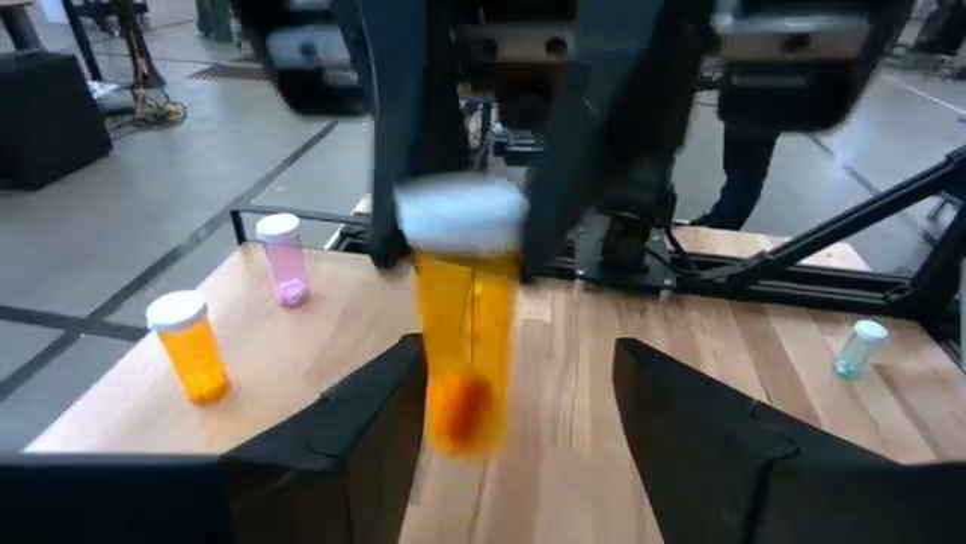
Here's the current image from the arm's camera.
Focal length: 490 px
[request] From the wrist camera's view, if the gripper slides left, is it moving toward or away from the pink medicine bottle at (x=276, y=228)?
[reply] toward
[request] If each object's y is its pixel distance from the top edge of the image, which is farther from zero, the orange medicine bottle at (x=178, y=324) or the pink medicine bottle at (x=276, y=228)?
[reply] the orange medicine bottle
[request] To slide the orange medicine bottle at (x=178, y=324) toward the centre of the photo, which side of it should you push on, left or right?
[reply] left
